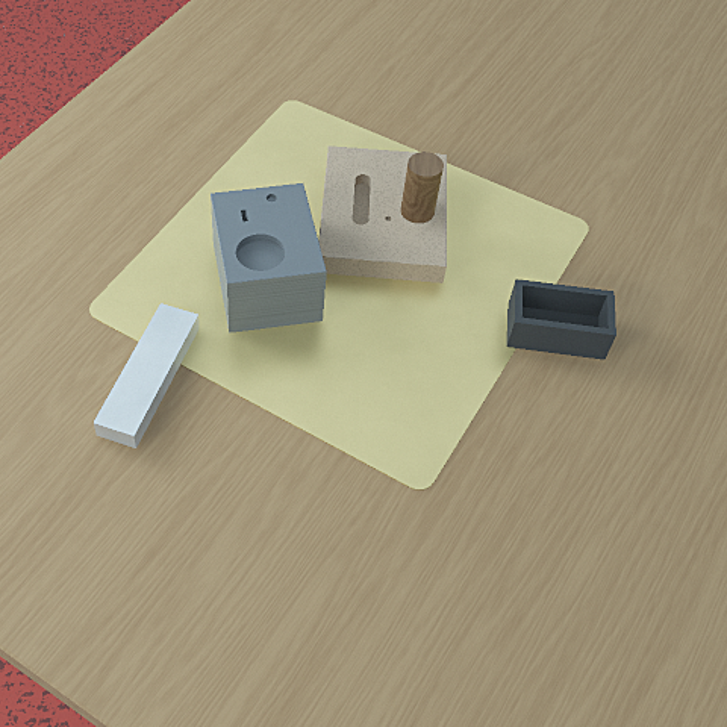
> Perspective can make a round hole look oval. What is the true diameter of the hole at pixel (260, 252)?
1.5 in
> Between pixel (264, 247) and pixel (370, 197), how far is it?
5.1 in
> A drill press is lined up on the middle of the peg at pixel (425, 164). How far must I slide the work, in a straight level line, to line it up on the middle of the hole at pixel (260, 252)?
6.2 in
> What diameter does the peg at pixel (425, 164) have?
1.1 in
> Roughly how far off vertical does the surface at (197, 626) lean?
90°
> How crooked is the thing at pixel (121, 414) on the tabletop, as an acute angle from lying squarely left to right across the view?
73°
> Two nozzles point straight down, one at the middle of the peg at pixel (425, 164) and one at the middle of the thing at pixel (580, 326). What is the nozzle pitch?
6.1 in
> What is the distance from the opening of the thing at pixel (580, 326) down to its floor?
1.0 in
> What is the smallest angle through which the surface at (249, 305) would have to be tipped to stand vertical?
0°
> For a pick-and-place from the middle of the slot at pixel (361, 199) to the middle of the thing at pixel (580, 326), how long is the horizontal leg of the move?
7.8 in
